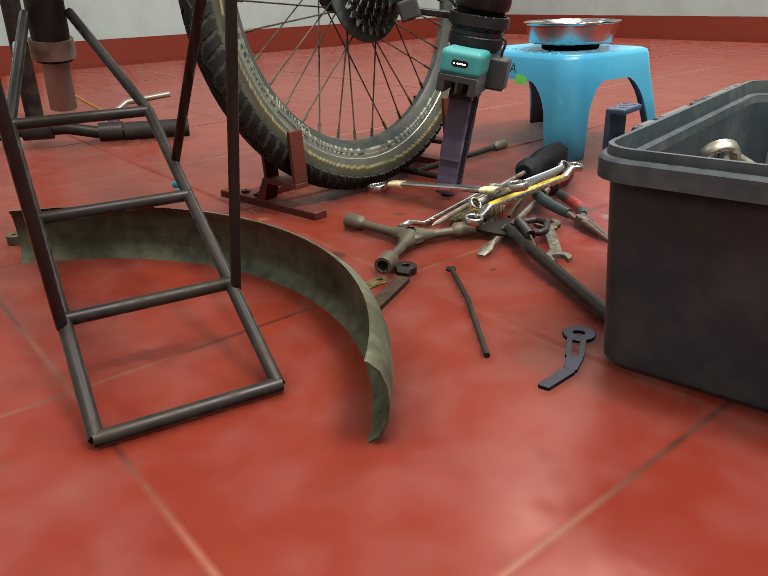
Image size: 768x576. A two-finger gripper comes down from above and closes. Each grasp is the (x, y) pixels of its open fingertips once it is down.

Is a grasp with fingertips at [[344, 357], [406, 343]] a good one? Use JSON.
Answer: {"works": true}

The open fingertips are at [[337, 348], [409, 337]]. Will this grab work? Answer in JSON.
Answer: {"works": true}

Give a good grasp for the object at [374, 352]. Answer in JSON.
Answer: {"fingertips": [[350, 343], [396, 339]]}

